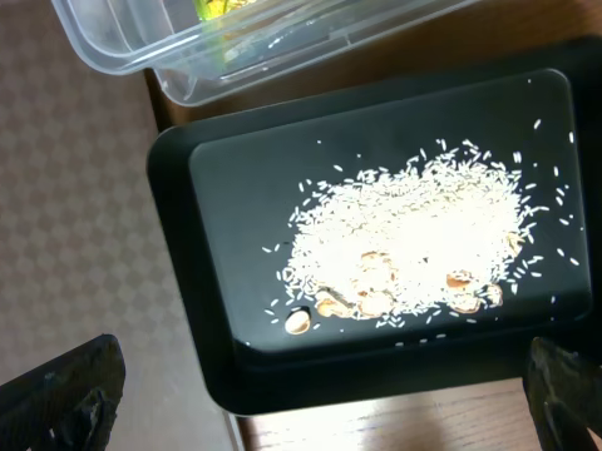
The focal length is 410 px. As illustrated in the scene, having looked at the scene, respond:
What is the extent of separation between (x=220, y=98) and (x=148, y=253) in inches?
4.68

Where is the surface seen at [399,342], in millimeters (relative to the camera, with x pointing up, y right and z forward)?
(-82, 69, 282)

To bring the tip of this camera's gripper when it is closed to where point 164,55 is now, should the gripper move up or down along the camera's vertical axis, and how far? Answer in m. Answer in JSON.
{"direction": "up", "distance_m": 0.104}

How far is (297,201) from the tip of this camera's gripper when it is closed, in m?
0.183

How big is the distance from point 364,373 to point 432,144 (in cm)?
16.0

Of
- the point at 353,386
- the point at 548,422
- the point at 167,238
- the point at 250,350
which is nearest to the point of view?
the point at 548,422

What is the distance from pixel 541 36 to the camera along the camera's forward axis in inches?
9.35

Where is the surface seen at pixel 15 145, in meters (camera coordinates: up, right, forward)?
(0.055, -0.197, 0.288)

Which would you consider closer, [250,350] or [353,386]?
[353,386]

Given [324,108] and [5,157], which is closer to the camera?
[324,108]

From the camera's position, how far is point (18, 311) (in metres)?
0.311

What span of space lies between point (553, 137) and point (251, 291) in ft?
0.724

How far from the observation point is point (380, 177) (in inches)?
10.30

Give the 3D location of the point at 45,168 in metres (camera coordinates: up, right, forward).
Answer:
(0.040, -0.177, 0.288)

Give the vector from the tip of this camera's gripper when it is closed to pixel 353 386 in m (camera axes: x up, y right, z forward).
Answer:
(-0.073, 0.031, 0.176)

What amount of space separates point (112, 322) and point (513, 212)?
290 millimetres

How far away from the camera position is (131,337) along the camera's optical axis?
0.304 metres

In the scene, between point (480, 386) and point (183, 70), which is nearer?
point (183, 70)

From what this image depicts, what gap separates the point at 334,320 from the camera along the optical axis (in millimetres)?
284

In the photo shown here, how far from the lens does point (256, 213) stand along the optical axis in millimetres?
276

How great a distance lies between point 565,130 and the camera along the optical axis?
9.57 inches

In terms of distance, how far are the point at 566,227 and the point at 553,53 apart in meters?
0.108

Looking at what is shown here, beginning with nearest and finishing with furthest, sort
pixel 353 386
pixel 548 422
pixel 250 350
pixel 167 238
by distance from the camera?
pixel 548 422, pixel 167 238, pixel 353 386, pixel 250 350

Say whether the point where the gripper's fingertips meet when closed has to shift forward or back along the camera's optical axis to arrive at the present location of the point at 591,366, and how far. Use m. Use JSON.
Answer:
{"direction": "back", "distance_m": 0.022}

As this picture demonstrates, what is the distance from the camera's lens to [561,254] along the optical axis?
0.257m

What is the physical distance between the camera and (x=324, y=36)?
0.246 meters

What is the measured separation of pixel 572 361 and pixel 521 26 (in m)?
0.233
